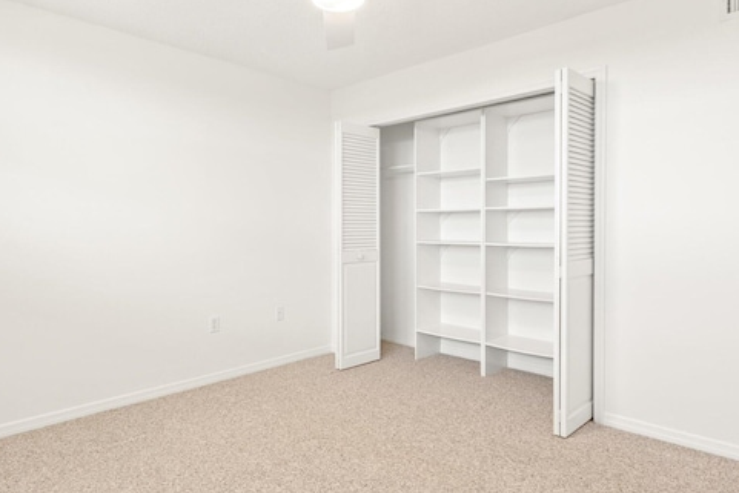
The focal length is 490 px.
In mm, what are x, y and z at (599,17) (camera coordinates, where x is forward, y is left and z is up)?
(3239, -1445, 1436)

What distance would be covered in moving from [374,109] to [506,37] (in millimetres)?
1357

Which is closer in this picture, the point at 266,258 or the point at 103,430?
the point at 103,430

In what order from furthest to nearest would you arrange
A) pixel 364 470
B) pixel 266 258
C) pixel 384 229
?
pixel 384 229, pixel 266 258, pixel 364 470

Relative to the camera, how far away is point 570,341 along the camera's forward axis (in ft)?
9.61

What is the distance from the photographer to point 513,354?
4.33m

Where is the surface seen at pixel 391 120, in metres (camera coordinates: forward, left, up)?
(4.46, -0.18, 1.11)

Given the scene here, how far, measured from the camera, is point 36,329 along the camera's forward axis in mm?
3031

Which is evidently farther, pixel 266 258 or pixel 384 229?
pixel 384 229

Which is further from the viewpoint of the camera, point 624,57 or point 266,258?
point 266,258

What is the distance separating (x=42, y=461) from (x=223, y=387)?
1.41 m

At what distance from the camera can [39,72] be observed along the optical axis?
10.1ft

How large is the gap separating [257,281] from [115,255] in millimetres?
1219

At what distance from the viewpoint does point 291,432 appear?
298cm

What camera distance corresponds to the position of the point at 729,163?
2756 millimetres

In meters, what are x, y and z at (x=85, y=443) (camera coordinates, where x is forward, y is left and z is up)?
(2.80, 1.68, -1.16)

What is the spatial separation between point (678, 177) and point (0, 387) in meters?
4.20

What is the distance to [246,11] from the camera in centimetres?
312

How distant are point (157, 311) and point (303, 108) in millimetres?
2309

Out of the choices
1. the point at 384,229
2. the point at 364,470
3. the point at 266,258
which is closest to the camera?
the point at 364,470

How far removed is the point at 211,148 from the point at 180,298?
4.03 ft

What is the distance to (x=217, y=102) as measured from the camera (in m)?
4.02

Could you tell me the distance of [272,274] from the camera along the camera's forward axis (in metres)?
4.42
